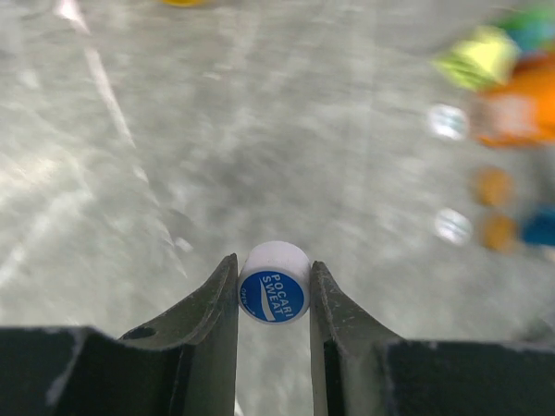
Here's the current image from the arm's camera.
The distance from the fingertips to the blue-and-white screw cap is 0.018 m.
